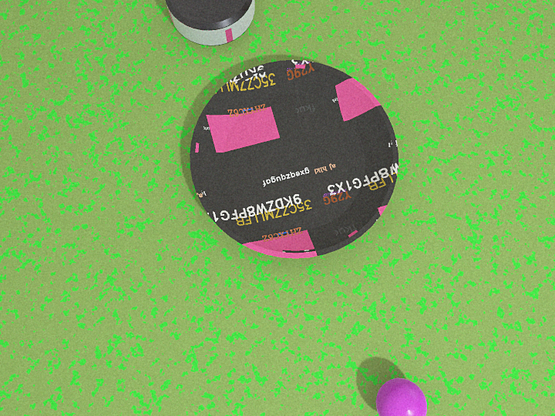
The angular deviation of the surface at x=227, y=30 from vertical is 1 deg.
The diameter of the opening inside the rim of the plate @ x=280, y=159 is 178 millimetres.
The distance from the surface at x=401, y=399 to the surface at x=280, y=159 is 227 millimetres.
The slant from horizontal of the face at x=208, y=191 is 40 deg.
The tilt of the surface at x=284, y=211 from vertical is 90 deg.
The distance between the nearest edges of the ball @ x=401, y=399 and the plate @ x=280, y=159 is 113 millimetres.
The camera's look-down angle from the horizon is 77 deg.
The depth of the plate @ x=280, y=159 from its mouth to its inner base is 17 millimetres.
